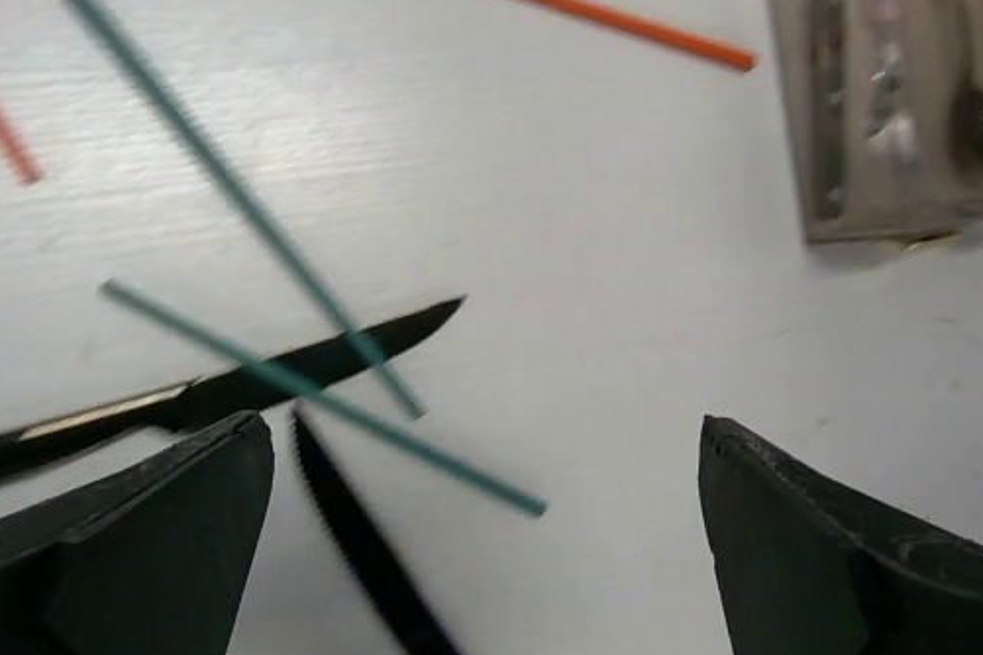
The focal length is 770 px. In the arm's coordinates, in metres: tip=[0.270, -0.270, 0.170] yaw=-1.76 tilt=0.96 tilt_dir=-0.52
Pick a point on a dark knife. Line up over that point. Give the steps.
Dark knife: pixel (289, 369)
Spot straight below the gripper: (324, 389)
Gap right in the image ~ -0.014 m
Gap up in the image ~ 0.008 m
Image right, in the arm's axes = (cos(yaw), sin(yaw)) = (cos(-1.76), sin(-1.76)) = (-0.188, -0.982)
Image up, in the arm's axes = (-sin(yaw), cos(yaw)) = (0.982, -0.188)
Move = gap right * image right + gap up * image up = -0.014 * (-0.188, -0.982) + 0.008 * (0.982, -0.188) = (0.010, 0.012) m
New position = tip + move = (0.270, -0.270) + (0.010, 0.012) = (0.280, -0.258) m
Distance to move = sqrt(0.010**2 + 0.012**2) = 0.016 m
Lined up already (within 0.02 m)? 0.016 < 0.02, so yes
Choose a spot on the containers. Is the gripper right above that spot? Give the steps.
Containers: pixel (819, 165)
Spot straight below the gripper: (324, 389)
Gap right in the image ~ 0.232 m
Gap up in the image ~ 0.105 m
Image right, in the arm's axes = (cos(yaw), sin(yaw)) = (cos(-1.76), sin(-1.76)) = (-0.188, -0.982)
Image up, in the arm's axes = (-sin(yaw), cos(yaw)) = (0.982, -0.188)
Move = gap right * image right + gap up * image up = 0.232 * (-0.188, -0.982) + 0.105 * (0.982, -0.188) = (0.059, -0.248) m
New position = tip + move = (0.270, -0.270) + (0.059, -0.248) = (0.329, -0.518) m
Distance to move = sqrt(0.059**2 + (-0.248)**2) = 0.255 m
Lined up (within 0.02 m)? 0.255 >= 0.02, so no
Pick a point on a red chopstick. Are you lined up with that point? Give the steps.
Red chopstick: pixel (554, 0)
Spot straight below the gripper: (324, 389)
Gap right in the image ~ 0.091 m
Gap up in the image ~ 0.159 m
Image right, in the arm's axes = (cos(yaw), sin(yaw)) = (cos(-1.76), sin(-1.76)) = (-0.188, -0.982)
Image up, in the arm's axes = (-sin(yaw), cos(yaw)) = (0.982, -0.188)
Move = gap right * image right + gap up * image up = 0.091 * (-0.188, -0.982) + 0.159 * (0.982, -0.188) = (0.139, -0.119) m
New position = tip + move = (0.270, -0.270) + (0.139, -0.119) = (0.409, -0.389) m
Distance to move = sqrt(0.139**2 + (-0.119)**2) = 0.183 m
Lined up (within 0.02 m)? 0.183 >= 0.02, so no
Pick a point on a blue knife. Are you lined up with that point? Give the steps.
Blue knife: pixel (387, 593)
Spot straight below the gripper: (324, 389)
Gap right in the image ~ 0.026 m
Gap up in the image ~ -0.082 m
Image right, in the arm's axes = (cos(yaw), sin(yaw)) = (cos(-1.76), sin(-1.76)) = (-0.188, -0.982)
Image up, in the arm's axes = (-sin(yaw), cos(yaw)) = (0.982, -0.188)
Move = gap right * image right + gap up * image up = 0.026 * (-0.188, -0.982) + (-0.082) * (0.982, -0.188) = (-0.085, -0.010) m
New position = tip + move = (0.270, -0.270) + (-0.085, -0.010) = (0.185, -0.280) m
Distance to move = sqrt((-0.085)**2 + (-0.010)**2) = 0.086 m
Lined up (within 0.02 m)? 0.086 >= 0.02, so no
